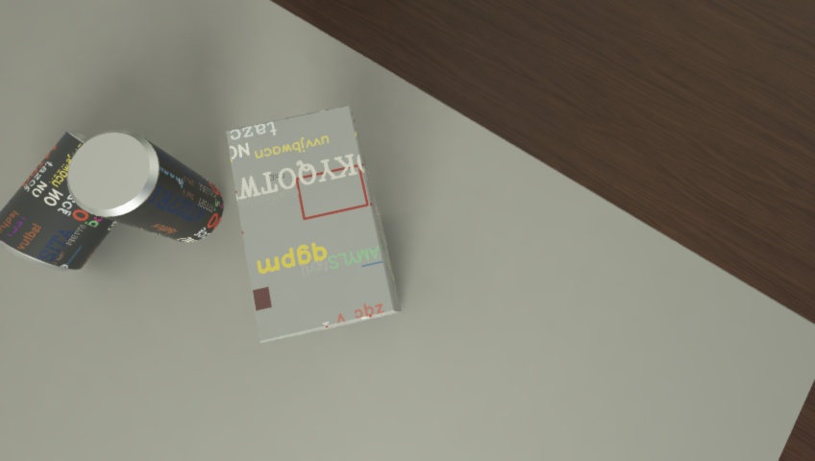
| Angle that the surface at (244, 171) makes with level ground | 0° |
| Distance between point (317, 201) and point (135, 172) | 19.5 cm |
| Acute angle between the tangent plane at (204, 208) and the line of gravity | 0° |
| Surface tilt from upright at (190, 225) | 0° |
